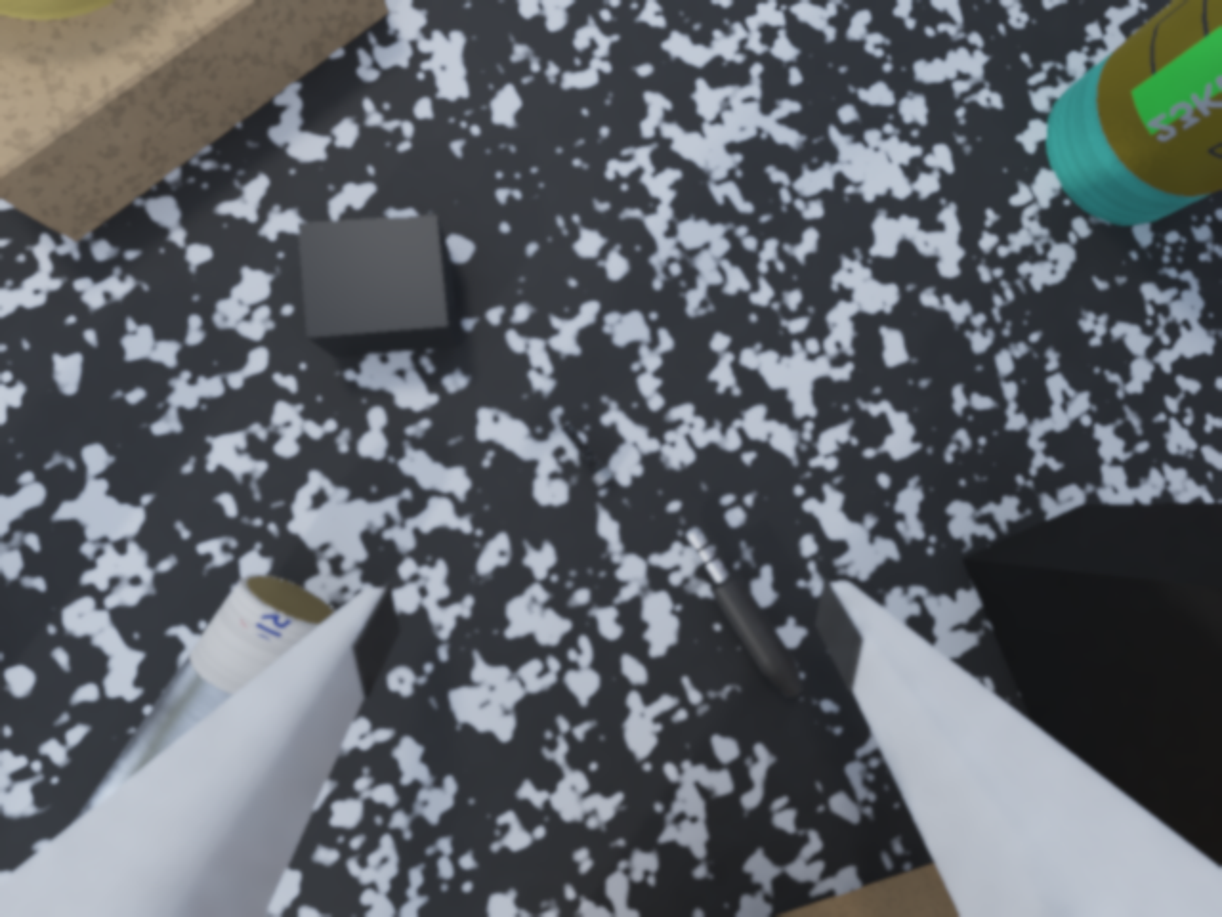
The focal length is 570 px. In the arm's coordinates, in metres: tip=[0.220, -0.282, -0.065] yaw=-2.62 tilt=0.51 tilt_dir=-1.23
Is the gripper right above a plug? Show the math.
Plug: at (749, 619)
Spot straight below the gripper: (597, 587)
Gap right in the image ≈ 0.034 m
Gap up in the image ≈ -0.008 m
Image right, in the arm's axes = (cos(yaw), sin(yaw)) = (cos(-2.62), sin(-2.62)) = (-0.867, -0.498)
Image up, in the arm's axes = (-sin(yaw), cos(yaw)) = (0.498, -0.867)
Move = gap right · image right + gap up · image up = 0.034 · (-0.867, -0.498) + (-0.008) · (0.498, -0.867) = (-0.033, -0.010) m
New position = tip + move = (0.220, -0.282) + (-0.033, -0.010) = (0.187, -0.292) m
Distance to move = √((-0.033)² + (-0.010)²) = 0.034 m
Lined up (within 0.02 m)? 0.034 ≥ 0.02, so no
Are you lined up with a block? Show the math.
Block: at (377, 285)
Spot straight below the gripper: (597, 587)
Gap right in the image ≈ -0.049 m
Gap up in the image ≈ 0.066 m
Image right, in the arm's axes = (cos(yaw), sin(yaw)) = (cos(-2.62), sin(-2.62)) = (-0.867, -0.498)
Image up, in the arm's axes = (-sin(yaw), cos(yaw)) = (0.498, -0.867)
Move = gap right · image right + gap up · image up = -0.049 · (-0.867, -0.498) + 0.066 · (0.498, -0.867) = (0.075, -0.033) m
New position = tip + move = (0.220, -0.282) + (0.075, -0.033) = (0.295, -0.315) m
Distance to move = √(0.075² + (-0.033)²) = 0.082 m
Lined up (within 0.02 m)? 0.082 ≥ 0.02, so no
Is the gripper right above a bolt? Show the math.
Bolt: at (587, 455)
Spot straight below the gripper: (597, 587)
Gap right in the image ≈ -0.003 m
Gap up in the image ≈ 0.031 m
Image right, in the arm's axes = (cos(yaw), sin(yaw)) = (cos(-2.62), sin(-2.62)) = (-0.867, -0.498)
Image up, in the arm's axes = (-sin(yaw), cos(yaw)) = (0.498, -0.867)
Move = gap right · image right + gap up · image up = -0.003 · (-0.867, -0.498) + 0.031 · (0.498, -0.867) = (0.018, -0.025) m
New position = tip + move = (0.220, -0.282) + (0.018, -0.025) = (0.238, -0.307) m
Distance to move = √(0.018² + (-0.025)²) = 0.031 m
Lined up (within 0.02 m)? 0.031 ≥ 0.02, so no
